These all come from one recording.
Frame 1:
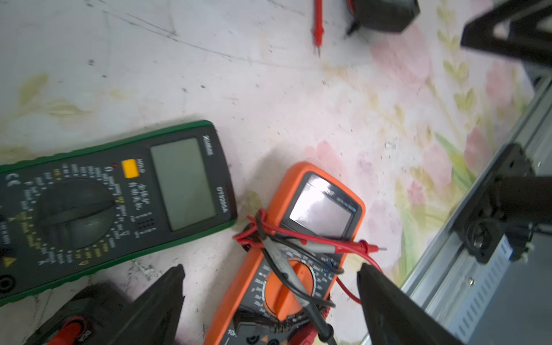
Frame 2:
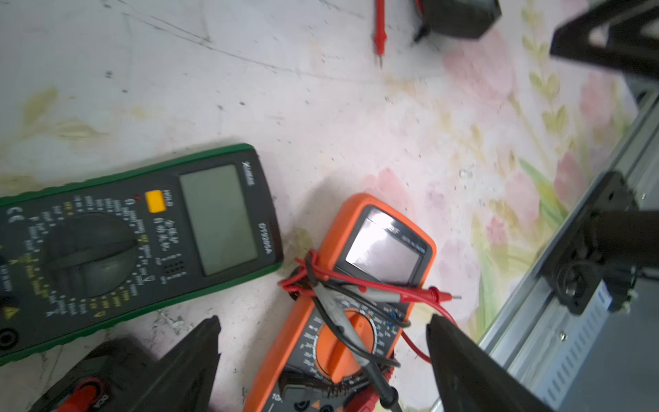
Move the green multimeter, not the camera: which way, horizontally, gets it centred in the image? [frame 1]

Right

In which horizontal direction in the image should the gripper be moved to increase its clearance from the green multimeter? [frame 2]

Right

